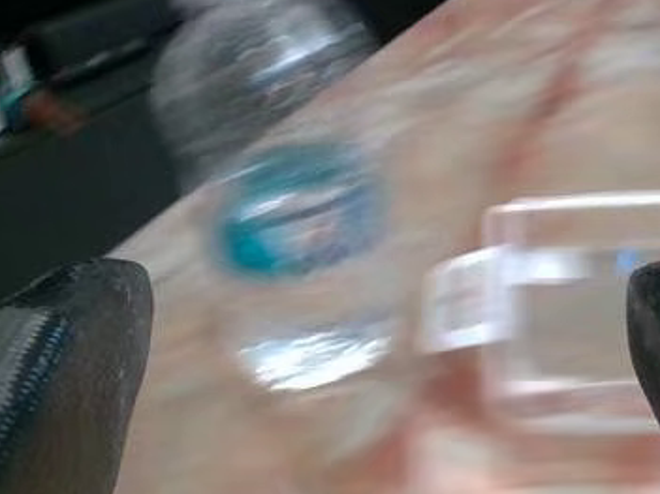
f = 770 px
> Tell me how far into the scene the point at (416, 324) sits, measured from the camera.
approx. 9.5 in
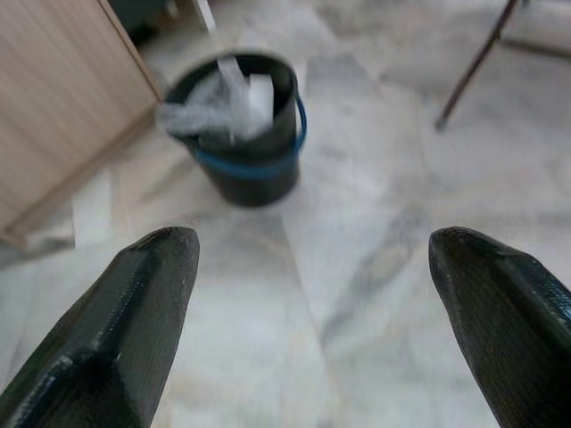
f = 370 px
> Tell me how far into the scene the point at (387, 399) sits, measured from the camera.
approx. 23.8 in
